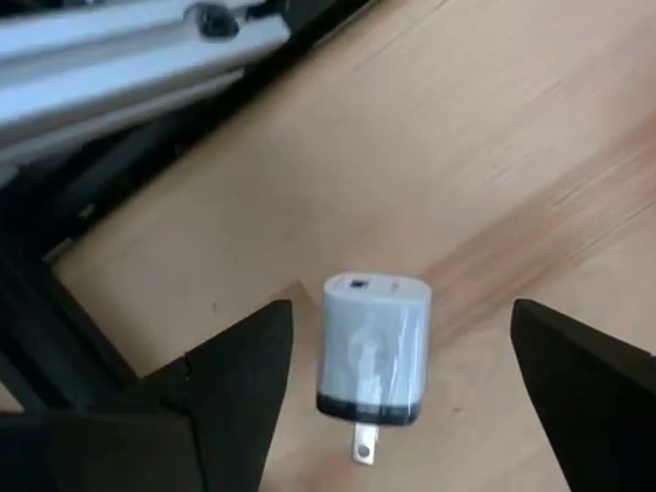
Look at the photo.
- Does the gap between the lens and pixel column 99, row 346 exceed 8 cm? Write 1 for yes and 0 for no.
- 1
- Depth check: is pixel column 618, row 69 in front of pixel column 391, row 455 from the camera's point of view? Write 1 for yes and 0 for no.
- 1
- what is distance of pixel column 638, row 448 to the camera
Roughly is fine.
- Somewhere near 6 cm.
- How far does pixel column 194, row 350 lie from the point of view of this shot? Roughly is fine.
- About 8 cm from the camera.
- Tell me the distance between the camera and pixel column 444, row 170. Roughly is fine.
- Pixel column 444, row 170 sits about 12 cm away.
- Distance of pixel column 435, row 228 from the lens? Roughly is fine.
- About 12 cm from the camera.
- what's the real distance pixel column 435, row 228 to pixel column 194, row 350
Roughly is fine.
- They're about 7 cm apart.
